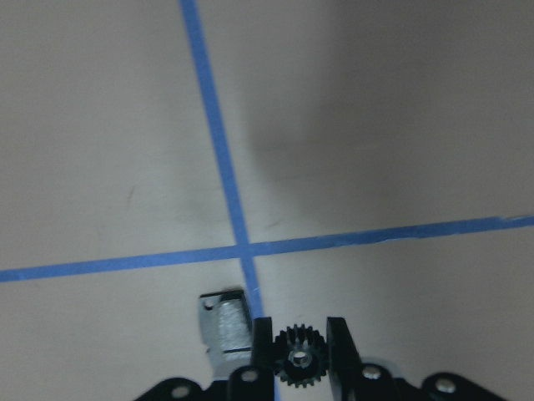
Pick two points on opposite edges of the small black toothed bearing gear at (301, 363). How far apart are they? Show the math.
Real span: about 2.2 cm
Endpoints: (301, 326), (301, 384)
Span in pixels = 384 - 326 = 58 px
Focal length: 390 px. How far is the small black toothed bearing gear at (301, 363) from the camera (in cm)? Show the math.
Depth = focal length * real span / span in pixels = 390 * 2.2 / 58 = 14.8 cm
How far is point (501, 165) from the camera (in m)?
0.250
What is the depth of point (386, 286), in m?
0.281
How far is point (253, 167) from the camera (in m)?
0.258
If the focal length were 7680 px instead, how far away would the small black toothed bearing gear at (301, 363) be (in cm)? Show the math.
Depth = focal length * real span / span in pixels = 7680 * 2.2 / 58 = 291.3 cm
